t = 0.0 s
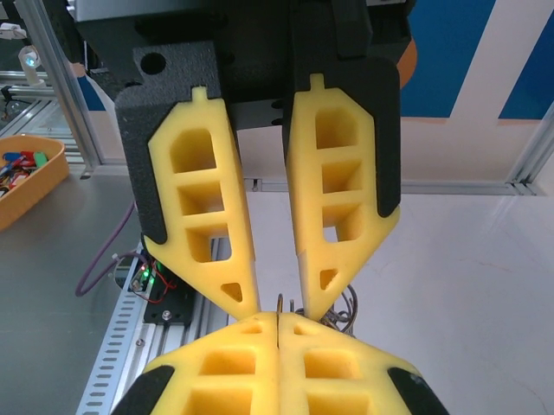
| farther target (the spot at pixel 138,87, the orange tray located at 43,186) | The orange tray located at 43,186 |
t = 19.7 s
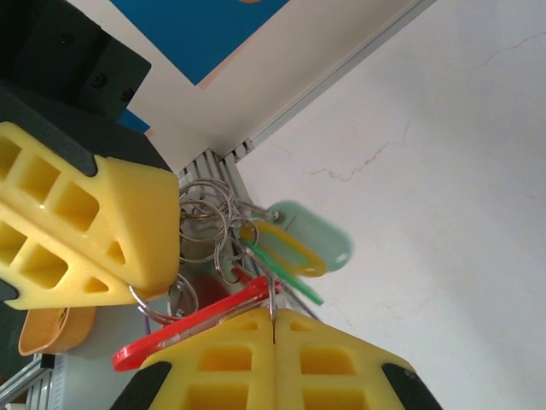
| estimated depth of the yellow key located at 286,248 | 50.7 cm |
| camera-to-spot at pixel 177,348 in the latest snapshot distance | 6.9 cm |
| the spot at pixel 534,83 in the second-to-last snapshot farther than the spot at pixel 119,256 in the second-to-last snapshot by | 11.1 cm |
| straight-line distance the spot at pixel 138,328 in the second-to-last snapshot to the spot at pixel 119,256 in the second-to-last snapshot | 14.0 cm |
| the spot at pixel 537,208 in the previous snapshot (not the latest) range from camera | 71.4 cm |
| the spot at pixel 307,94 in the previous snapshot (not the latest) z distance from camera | 8.5 cm |
